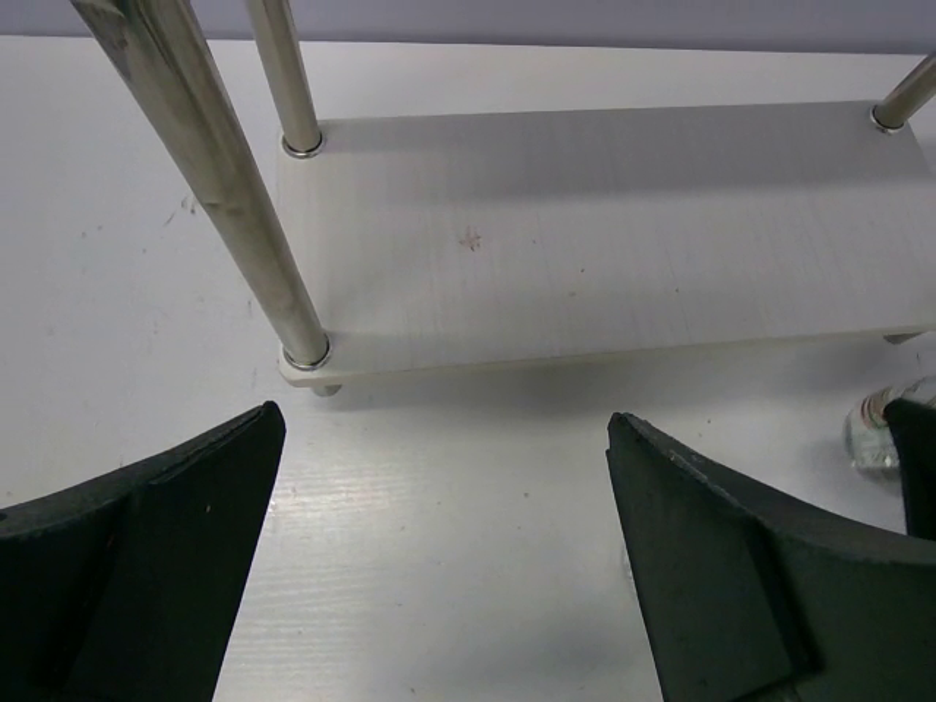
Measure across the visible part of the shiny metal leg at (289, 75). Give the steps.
Physical size ≈ 2.2 cm
Edges: (268, 81), (304, 72)
Size in the image = √((304 - 268)² + (81 - 72)²) = 37 px
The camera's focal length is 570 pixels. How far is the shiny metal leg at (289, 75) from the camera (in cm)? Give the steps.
Depth = focal length × physical size / size in the image = 570 × 2.2 / 37 = 33.9 cm
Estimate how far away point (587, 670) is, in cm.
36.5
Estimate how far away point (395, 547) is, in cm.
38.2
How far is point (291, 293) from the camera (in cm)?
27.2
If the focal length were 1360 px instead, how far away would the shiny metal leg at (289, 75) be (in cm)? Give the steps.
Depth = focal length × physical size / size in the image = 1360 × 2.2 / 37 = 80.9 cm
